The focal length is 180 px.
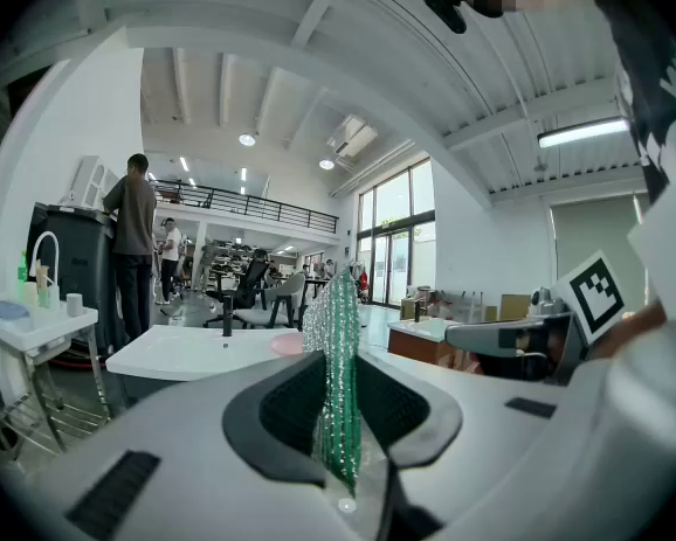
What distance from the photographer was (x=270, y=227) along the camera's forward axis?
5.79 meters

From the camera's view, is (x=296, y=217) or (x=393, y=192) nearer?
(x=393, y=192)

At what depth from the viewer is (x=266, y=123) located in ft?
14.11

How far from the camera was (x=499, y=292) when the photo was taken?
248.4 cm

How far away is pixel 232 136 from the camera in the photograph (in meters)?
4.53

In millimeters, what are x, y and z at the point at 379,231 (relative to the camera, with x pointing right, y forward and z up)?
(1348, 5531, 1252)

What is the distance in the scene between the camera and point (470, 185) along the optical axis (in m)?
2.17

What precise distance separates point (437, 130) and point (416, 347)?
7.710ft

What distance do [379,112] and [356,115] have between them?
375.0cm

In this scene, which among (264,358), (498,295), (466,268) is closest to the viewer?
(264,358)

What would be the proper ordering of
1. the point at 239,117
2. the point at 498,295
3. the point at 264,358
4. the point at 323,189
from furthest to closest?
the point at 323,189, the point at 239,117, the point at 498,295, the point at 264,358

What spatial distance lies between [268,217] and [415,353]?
610.1 cm

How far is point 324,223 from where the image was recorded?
6.82m

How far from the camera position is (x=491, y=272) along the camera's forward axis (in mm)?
2639

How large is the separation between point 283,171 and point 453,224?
581.5 centimetres

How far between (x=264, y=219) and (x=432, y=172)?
17.491 feet

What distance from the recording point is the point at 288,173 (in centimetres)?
592.0

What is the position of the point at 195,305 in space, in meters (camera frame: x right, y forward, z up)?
(-2.745, 2.832, -0.700)

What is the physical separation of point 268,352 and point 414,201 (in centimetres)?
509.6

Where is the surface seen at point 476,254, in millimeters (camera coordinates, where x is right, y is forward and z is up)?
(2704, 2905, 303)

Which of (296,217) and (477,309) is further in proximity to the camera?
(296,217)

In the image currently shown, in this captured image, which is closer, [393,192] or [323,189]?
[393,192]

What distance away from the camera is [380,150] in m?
4.76
